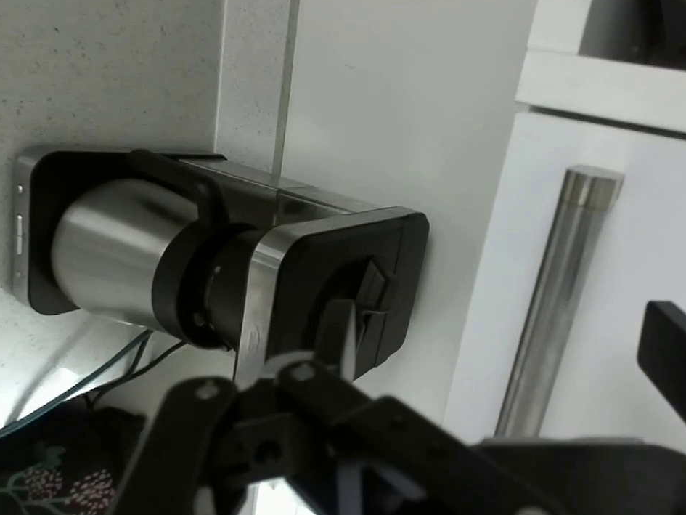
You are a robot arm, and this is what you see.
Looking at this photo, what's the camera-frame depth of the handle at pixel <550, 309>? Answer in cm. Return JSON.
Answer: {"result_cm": 18.1}
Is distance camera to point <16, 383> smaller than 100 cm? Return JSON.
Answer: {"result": true}
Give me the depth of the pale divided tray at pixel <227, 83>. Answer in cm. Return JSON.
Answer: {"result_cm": null}
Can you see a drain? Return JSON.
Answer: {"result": false}
